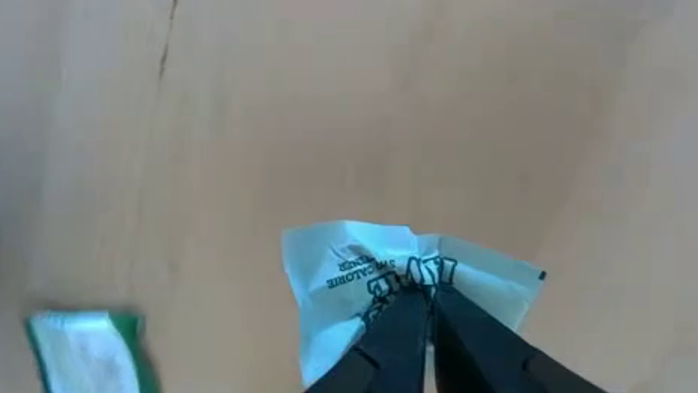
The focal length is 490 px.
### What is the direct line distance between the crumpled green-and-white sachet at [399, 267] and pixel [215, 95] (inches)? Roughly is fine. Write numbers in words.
Three inches.

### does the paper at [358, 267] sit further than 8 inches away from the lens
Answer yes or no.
No.

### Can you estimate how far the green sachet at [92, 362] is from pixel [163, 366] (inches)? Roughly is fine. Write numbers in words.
One inch.

